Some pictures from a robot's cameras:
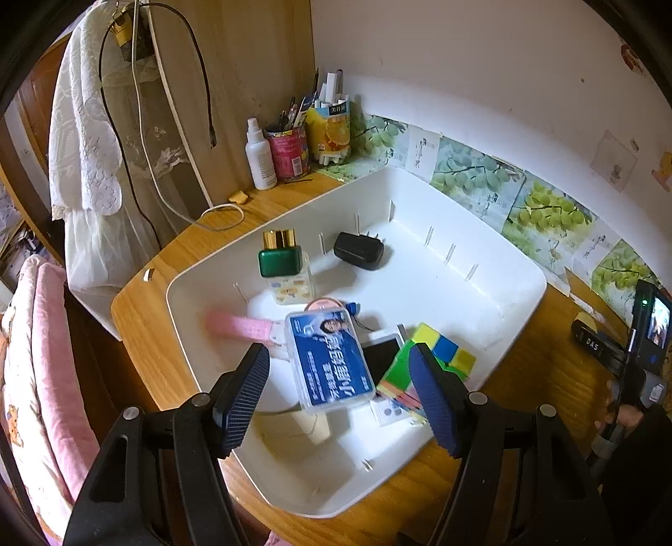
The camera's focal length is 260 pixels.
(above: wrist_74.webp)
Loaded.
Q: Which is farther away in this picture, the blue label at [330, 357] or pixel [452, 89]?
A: Pixel [452, 89] is the more distant one.
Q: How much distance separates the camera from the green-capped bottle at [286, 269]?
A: The camera is 23.2cm from the green-capped bottle at [286, 269].
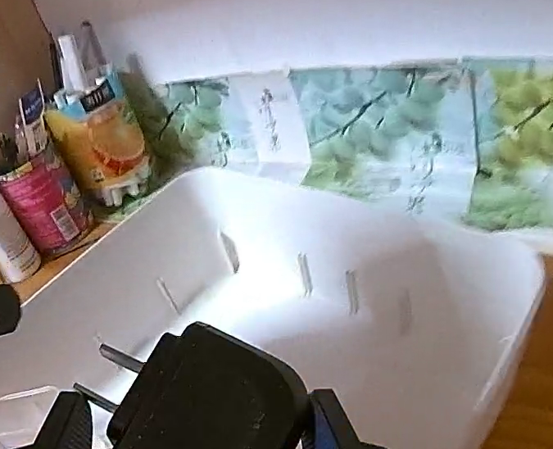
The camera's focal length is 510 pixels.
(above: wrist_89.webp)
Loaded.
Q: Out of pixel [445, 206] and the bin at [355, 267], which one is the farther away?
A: Looks like pixel [445, 206].
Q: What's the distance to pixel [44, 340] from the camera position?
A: Depth: 27.2cm.
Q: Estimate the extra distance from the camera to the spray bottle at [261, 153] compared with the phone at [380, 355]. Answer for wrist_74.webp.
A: Close to 14.6cm.
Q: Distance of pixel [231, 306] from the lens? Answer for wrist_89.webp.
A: Pixel [231, 306] sits about 35.5cm away.
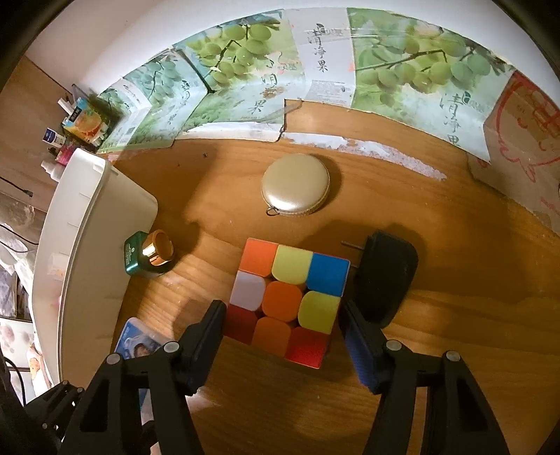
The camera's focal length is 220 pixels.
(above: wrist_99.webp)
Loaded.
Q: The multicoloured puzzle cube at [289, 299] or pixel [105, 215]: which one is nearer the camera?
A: the multicoloured puzzle cube at [289, 299]
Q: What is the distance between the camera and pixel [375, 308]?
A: Estimated at 11.7cm.
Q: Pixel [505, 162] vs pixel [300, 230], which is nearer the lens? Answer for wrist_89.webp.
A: Pixel [300, 230] is the nearer one.
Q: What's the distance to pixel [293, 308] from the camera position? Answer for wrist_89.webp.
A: I'd estimate 34.0cm.
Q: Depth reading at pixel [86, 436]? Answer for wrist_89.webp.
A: Estimated at 9.8cm.
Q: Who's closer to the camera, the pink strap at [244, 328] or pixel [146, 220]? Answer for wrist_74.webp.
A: The nearer one is the pink strap at [244, 328].
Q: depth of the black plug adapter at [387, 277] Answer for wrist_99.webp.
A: Looks like 11.8cm.
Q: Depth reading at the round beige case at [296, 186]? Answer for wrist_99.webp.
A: It's roughly 15.7cm from the lens.
